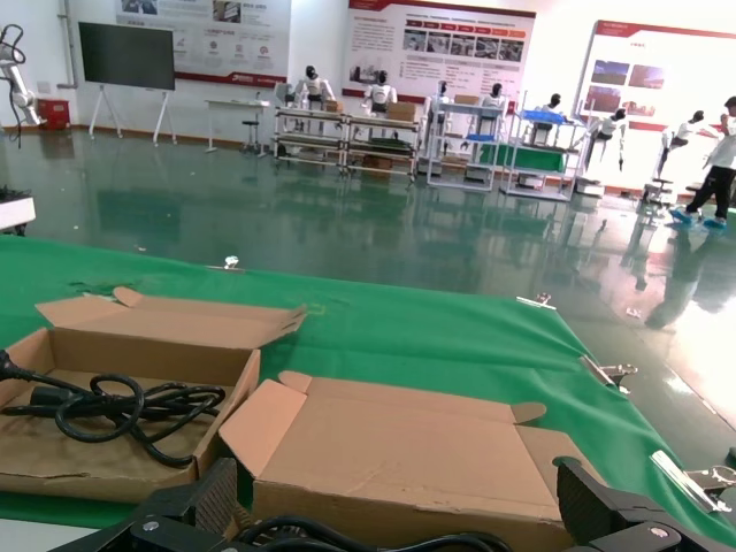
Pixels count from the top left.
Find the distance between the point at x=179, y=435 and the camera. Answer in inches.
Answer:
Approx. 16.6 inches
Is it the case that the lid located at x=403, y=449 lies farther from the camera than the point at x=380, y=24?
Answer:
No
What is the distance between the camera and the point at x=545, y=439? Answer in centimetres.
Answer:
Approx. 44.2 centimetres
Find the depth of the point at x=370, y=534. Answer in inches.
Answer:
Approx. 12.5 inches
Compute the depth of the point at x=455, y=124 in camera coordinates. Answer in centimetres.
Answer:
Approx. 583.5 centimetres
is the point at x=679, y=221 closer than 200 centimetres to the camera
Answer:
No
